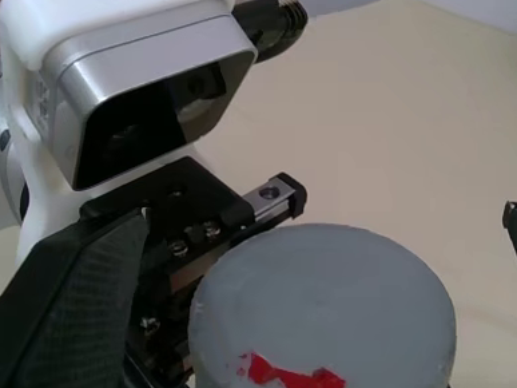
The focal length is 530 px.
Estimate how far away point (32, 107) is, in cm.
11.4
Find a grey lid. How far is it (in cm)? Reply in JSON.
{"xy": [322, 353], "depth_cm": 8.7}
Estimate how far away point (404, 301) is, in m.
0.096
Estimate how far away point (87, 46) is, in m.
0.095
